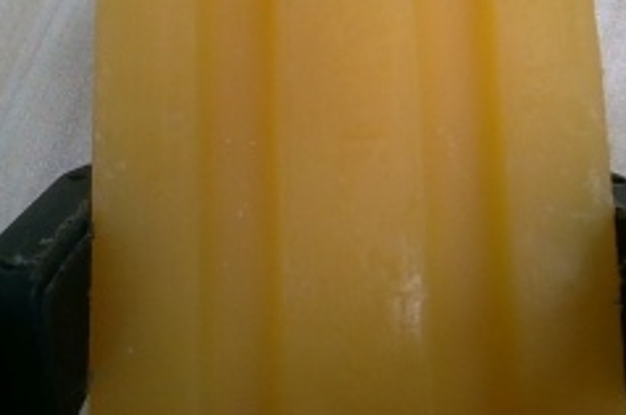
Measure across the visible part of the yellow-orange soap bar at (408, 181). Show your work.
Real span ~ 6.3 cm
Edge pixels: (93, 181), (608, 181)
Span in the image = 608 - 93 = 515 px
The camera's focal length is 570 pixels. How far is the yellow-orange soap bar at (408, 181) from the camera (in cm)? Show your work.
Distance from the camera = focal length * real span / span in the image = 570 * 6.3 / 515 = 7.0 cm
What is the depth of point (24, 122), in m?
0.110
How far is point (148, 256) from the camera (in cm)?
6.8
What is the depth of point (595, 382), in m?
0.067
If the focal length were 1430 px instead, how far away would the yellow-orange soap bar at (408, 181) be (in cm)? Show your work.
Distance from the camera = focal length * real span / span in the image = 1430 * 6.3 / 515 = 17.5 cm
